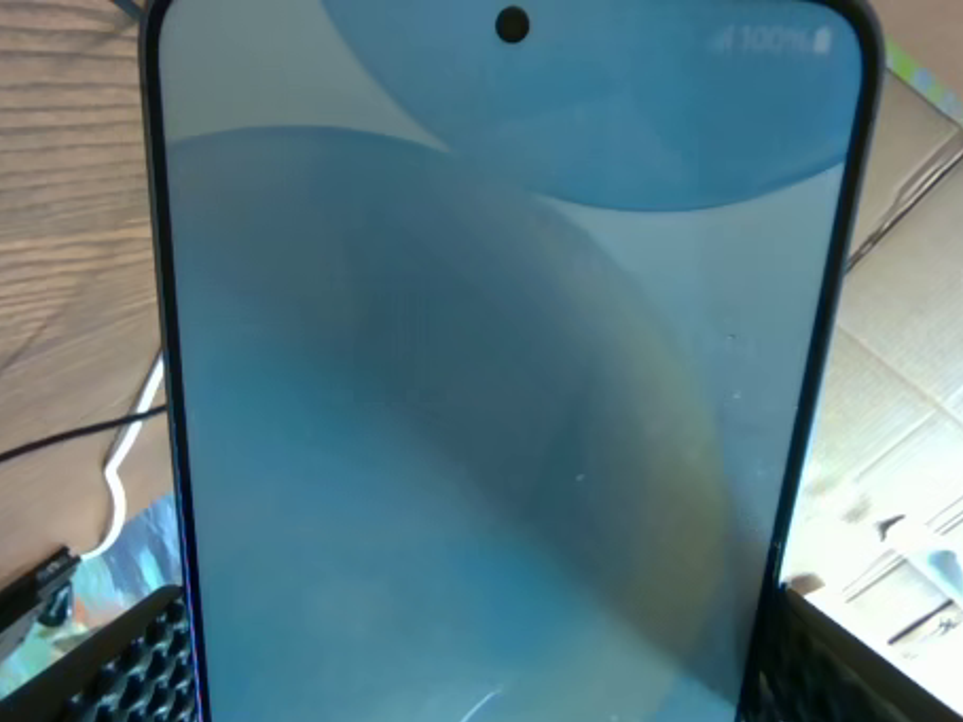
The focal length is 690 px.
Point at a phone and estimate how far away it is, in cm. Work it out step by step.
Position in the image: (502, 202)
Opposite edges: (170, 381), (818, 381)
Apparent span = 818 - 170 = 648 px
Physical span ≈ 7.5 cm
Depth = focal length * physical span / apparent span = 690 * 7.5 / 648 = 8.0 cm
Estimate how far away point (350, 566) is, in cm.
8.7
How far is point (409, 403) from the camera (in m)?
0.081
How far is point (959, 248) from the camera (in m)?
0.723
